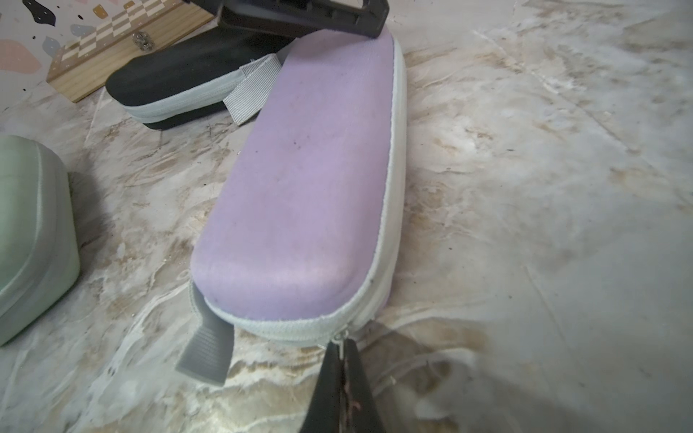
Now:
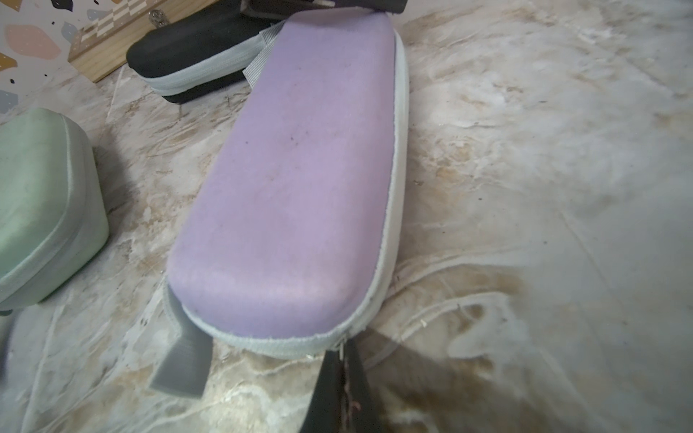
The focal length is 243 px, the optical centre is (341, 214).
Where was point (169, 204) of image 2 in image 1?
[145, 240]
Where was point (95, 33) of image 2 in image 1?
[77, 52]
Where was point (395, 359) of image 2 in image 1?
hidden
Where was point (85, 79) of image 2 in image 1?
[64, 98]
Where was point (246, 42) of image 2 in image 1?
[226, 76]
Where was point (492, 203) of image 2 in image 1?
[462, 254]
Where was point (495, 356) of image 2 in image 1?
[461, 417]
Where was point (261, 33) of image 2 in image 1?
[241, 68]
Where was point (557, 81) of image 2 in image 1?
[524, 130]
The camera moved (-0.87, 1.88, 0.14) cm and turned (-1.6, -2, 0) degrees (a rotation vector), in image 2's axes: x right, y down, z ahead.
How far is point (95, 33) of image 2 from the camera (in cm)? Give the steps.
Same point in image 1: (77, 52)
Lens distortion: small, but non-square pixels can throw off triangulation
Depth by eye: about 33.7 cm
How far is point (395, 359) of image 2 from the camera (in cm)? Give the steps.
Same point in image 1: hidden, so can't triangulate
Depth by eye: about 9.4 cm
